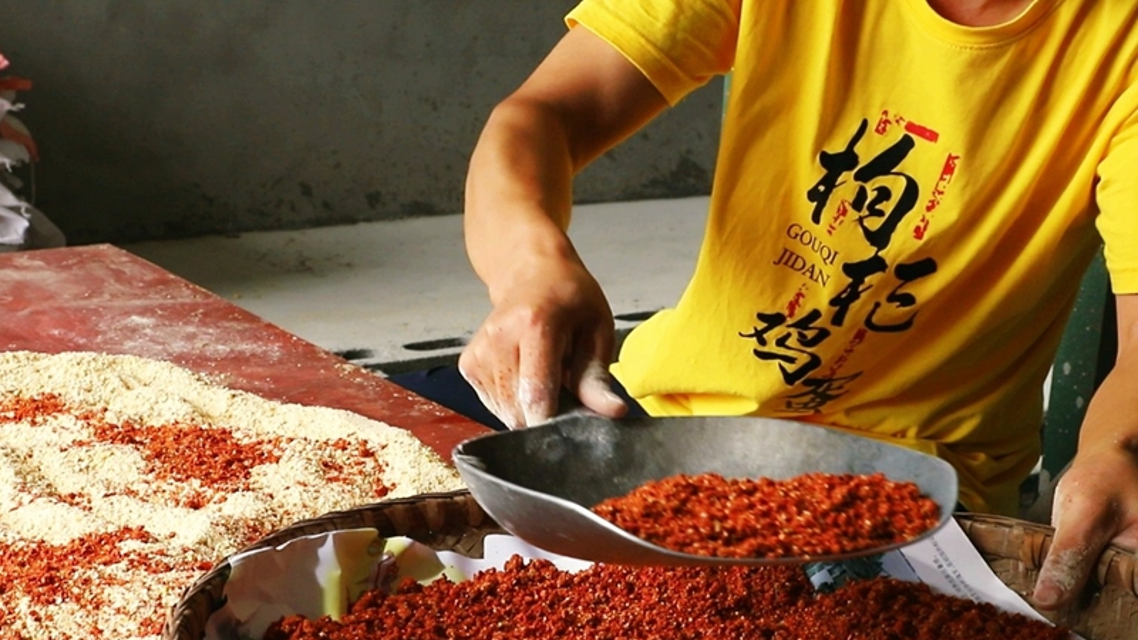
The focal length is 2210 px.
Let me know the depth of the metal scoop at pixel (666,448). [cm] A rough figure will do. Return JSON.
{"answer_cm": 145}
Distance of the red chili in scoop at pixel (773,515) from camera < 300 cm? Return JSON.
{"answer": true}
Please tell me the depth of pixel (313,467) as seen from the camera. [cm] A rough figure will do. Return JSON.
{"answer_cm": 175}
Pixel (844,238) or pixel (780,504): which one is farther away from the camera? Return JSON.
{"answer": "pixel (844,238)"}
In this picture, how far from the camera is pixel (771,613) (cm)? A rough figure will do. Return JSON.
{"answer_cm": 143}
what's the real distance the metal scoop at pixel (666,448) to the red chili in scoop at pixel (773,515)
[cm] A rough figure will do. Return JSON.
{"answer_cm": 13}
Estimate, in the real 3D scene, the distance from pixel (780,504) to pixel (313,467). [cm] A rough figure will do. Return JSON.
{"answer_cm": 50}
